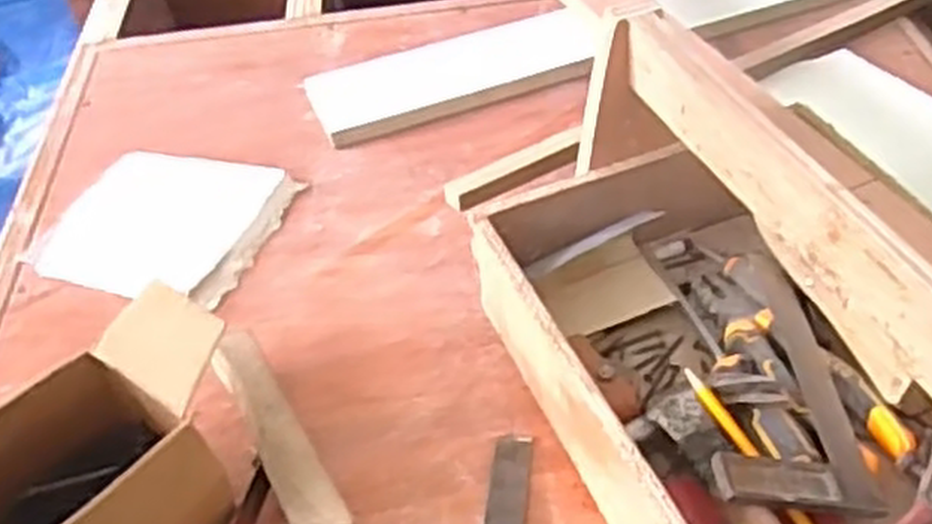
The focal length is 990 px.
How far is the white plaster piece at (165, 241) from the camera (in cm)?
80.0
